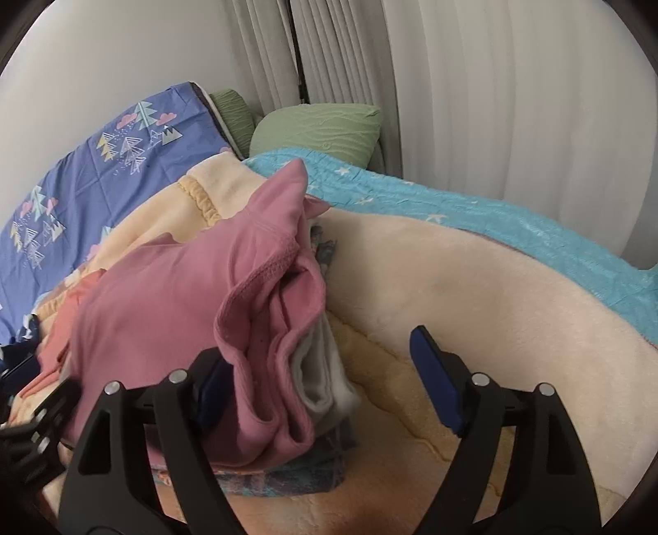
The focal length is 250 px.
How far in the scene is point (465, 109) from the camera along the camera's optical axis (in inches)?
17.19

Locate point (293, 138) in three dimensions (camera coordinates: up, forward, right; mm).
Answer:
(333, 629, -94)

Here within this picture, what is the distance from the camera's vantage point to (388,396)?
10.3 centimetres

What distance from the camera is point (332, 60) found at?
0.596 m

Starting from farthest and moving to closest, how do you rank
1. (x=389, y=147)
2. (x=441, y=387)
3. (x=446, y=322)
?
(x=389, y=147), (x=446, y=322), (x=441, y=387)

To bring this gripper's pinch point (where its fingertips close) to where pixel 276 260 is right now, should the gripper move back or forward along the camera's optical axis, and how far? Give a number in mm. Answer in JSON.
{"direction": "back", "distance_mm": 22}

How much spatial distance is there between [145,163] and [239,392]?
0.989 meters

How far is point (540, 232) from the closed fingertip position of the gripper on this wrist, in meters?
0.297

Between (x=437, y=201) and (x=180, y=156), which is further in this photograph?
(x=180, y=156)

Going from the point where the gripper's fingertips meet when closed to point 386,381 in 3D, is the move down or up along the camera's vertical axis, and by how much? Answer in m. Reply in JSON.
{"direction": "down", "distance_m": 0.022}

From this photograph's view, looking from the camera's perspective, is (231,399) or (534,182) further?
(534,182)

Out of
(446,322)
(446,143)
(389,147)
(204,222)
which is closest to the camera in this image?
(446,322)

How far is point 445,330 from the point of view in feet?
0.395

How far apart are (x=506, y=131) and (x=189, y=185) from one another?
2.161ft

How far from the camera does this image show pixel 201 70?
86.8 centimetres

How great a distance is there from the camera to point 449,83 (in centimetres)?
42.6

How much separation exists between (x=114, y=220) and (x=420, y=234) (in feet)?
3.188

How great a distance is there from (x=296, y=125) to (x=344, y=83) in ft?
0.691

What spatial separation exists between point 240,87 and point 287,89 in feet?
1.349

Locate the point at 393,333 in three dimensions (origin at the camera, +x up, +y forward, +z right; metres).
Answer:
(-0.039, 0.128, 0.035)

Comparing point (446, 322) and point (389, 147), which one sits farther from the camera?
point (389, 147)

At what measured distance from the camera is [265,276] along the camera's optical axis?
10.5 centimetres

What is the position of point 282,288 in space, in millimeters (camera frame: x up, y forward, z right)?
(-12, 107, -19)

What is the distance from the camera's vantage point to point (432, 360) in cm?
7.9

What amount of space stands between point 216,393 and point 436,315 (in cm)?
11.5

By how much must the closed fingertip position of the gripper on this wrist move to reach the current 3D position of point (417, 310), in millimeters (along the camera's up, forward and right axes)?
(8, 5, 49)

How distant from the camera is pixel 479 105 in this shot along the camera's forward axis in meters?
0.401
